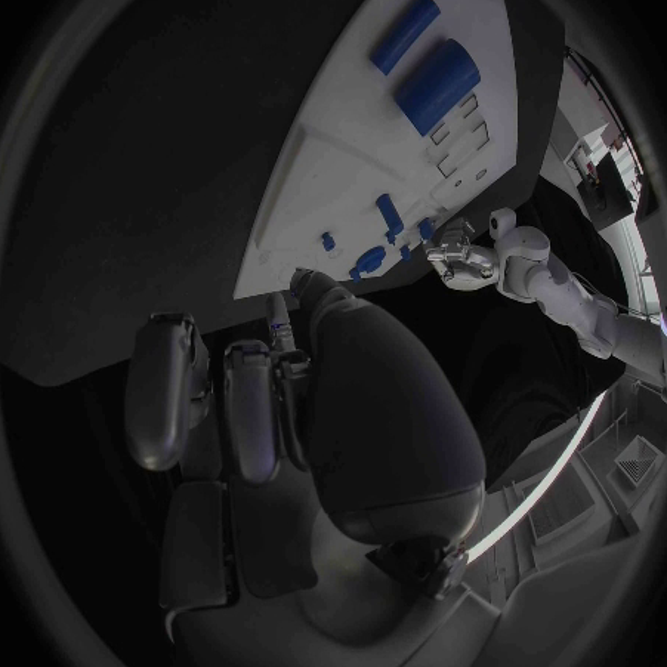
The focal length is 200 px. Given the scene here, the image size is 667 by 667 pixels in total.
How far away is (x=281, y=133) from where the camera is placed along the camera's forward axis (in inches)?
4.35

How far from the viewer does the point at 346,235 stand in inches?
9.37

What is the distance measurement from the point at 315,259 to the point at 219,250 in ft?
0.45

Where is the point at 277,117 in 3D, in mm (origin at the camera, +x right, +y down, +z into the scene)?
(-37, -115, 99)

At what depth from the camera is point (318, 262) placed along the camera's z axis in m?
0.29

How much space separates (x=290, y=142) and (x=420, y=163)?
15.4 centimetres

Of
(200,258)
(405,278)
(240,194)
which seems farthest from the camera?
(405,278)

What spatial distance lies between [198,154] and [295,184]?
0.07m

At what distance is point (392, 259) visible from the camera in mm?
444

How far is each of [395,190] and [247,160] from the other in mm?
153

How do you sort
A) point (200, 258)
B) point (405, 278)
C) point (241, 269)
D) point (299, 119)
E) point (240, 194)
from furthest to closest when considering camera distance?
1. point (405, 278)
2. point (241, 269)
3. point (200, 258)
4. point (240, 194)
5. point (299, 119)

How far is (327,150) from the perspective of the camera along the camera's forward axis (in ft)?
0.39

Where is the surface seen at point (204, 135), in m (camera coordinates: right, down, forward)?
(-0.080, -0.099, 0.084)

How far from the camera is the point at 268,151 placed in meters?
0.12

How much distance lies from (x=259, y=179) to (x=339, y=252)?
16.6 cm

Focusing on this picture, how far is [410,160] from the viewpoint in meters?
0.17

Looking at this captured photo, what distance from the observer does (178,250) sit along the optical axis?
144mm

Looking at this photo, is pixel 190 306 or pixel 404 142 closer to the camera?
pixel 404 142

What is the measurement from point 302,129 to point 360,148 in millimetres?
60

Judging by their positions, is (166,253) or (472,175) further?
(472,175)

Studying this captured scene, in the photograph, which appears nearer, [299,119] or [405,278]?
[299,119]

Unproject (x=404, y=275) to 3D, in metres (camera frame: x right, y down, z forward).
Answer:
(0.258, -0.167, 0.684)

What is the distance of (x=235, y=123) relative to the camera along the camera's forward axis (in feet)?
0.29
